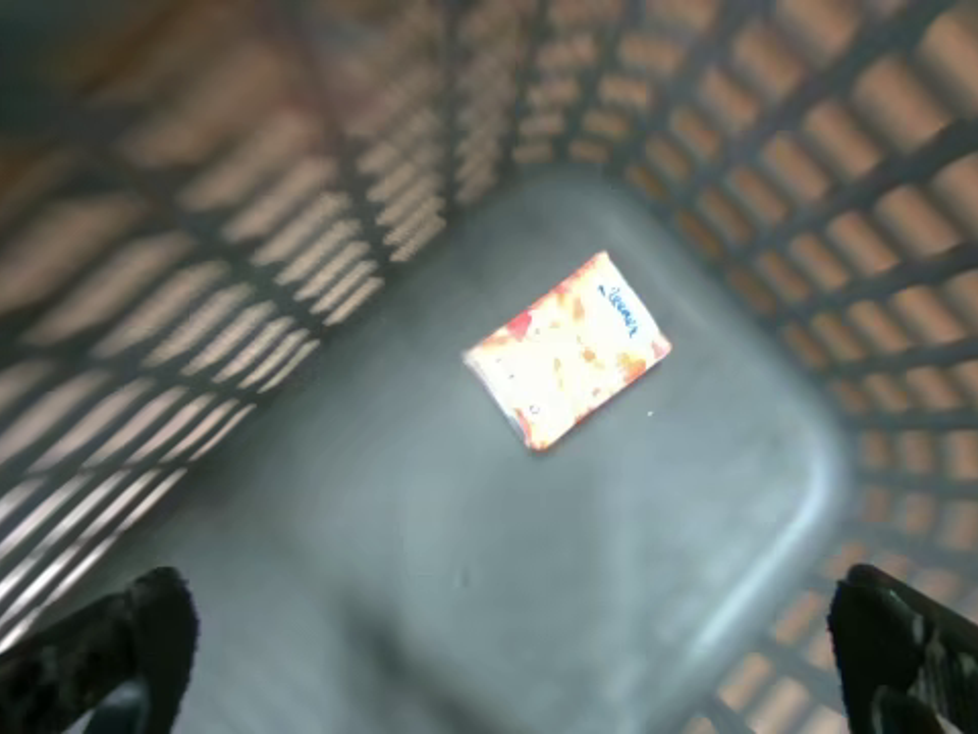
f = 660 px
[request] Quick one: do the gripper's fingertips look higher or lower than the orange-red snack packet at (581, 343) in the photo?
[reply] In the photo, the gripper's fingertips appear lower than the orange-red snack packet at (581, 343).
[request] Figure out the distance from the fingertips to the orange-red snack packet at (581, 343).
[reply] I estimate 22.4 centimetres.
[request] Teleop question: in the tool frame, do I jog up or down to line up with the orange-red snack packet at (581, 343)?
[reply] The gripper should go down.
